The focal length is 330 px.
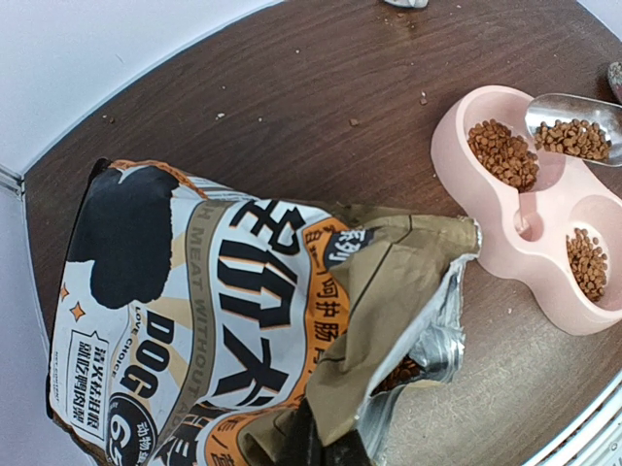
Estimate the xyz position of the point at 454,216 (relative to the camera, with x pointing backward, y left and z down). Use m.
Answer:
(-0.319, -0.139, -0.028)

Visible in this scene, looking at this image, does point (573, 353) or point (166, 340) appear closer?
point (166, 340)

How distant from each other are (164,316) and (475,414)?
0.288 m

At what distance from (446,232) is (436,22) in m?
0.422

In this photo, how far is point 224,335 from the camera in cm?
14.7

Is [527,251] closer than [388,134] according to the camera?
Yes

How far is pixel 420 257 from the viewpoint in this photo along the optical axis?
121 mm

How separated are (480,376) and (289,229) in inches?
9.76

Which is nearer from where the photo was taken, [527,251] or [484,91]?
[527,251]

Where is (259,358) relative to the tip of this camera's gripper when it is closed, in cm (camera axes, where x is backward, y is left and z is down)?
(-4.7, 2.9, -0.1)

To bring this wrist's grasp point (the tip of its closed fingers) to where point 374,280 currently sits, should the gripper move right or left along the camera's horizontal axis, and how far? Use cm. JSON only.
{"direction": "right", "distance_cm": 1.8}

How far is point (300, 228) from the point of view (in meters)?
0.159

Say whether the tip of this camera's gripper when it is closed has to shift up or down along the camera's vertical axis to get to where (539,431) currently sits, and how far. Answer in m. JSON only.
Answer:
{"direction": "down", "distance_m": 0.144}

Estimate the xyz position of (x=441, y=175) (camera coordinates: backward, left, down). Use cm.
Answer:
(-32.2, -12.8, -7.1)

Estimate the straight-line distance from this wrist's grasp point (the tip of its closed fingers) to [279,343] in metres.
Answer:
0.053

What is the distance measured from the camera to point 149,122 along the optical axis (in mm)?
390

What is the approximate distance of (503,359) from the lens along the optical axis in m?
0.276

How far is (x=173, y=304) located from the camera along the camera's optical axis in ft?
0.511

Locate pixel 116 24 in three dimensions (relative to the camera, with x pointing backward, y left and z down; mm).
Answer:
(-341, 298, -320)

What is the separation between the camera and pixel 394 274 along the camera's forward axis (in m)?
0.115

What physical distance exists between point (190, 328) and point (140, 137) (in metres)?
0.349

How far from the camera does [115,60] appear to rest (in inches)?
15.40

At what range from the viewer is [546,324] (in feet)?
0.913

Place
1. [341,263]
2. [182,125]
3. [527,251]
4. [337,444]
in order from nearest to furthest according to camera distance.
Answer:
[337,444], [341,263], [527,251], [182,125]

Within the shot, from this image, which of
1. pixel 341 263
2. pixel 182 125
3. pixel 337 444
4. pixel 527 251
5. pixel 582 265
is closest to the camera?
pixel 337 444

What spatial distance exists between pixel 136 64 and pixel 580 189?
629 millimetres

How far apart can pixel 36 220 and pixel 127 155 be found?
19.9 cm
